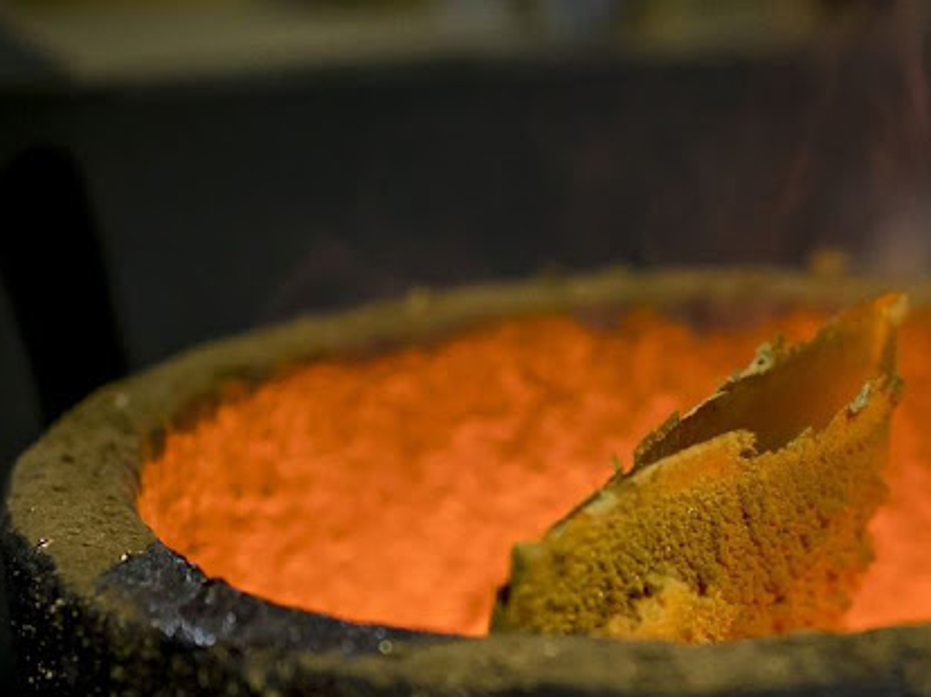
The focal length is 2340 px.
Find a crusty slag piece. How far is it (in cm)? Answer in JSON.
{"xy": [731, 502], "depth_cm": 48.5}
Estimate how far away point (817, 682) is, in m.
0.40
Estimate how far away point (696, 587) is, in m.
0.49
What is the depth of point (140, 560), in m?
0.44
